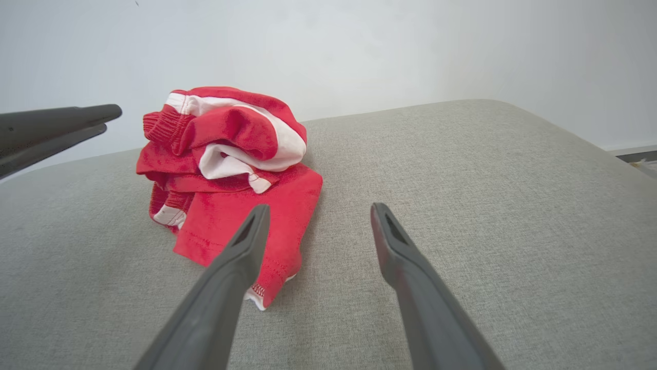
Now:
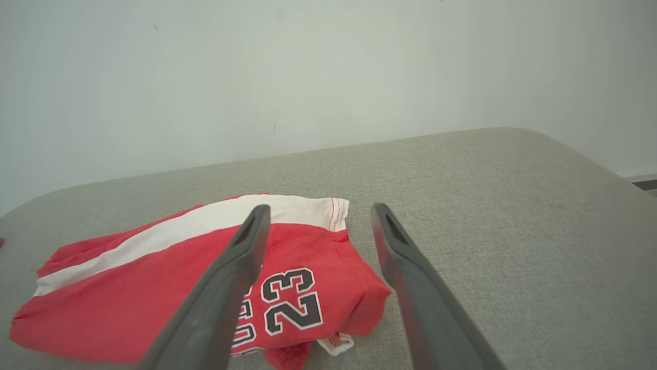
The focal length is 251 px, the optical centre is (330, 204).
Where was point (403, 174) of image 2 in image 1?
[380, 149]
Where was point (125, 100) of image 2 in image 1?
[107, 83]
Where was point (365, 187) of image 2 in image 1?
[344, 159]
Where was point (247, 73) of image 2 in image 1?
[231, 59]
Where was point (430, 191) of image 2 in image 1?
[403, 161]
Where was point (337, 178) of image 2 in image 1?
[318, 153]
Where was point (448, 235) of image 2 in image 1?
[418, 195]
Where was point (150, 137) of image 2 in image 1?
[132, 122]
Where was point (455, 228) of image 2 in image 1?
[423, 190]
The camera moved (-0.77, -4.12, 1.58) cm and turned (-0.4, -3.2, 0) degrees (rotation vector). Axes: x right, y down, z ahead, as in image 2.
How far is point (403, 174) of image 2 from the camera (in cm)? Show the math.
Same point in image 1: (380, 149)
Lens distortion: small
With the camera's turn undone = (380, 149) rotated by (0.4, 3.2, 0) degrees = (395, 146)
Disparity in y = 146 - 174 = -28 px
Pixels from centre = 146 - 204 = -58 px
Depth = (focal length * move down - pixels from centre * move ahead) / disparity = (251 * (-4.12) - (-58) * 1.58) / (-28) = (-1034.12 - (-91.64)) / (-28) = -942.48 / (-28) = 33.7 cm
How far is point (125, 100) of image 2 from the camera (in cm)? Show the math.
Same point in image 1: (107, 83)
Lens distortion: too large to triangulate
Estimated depth ≈ 57.5 cm
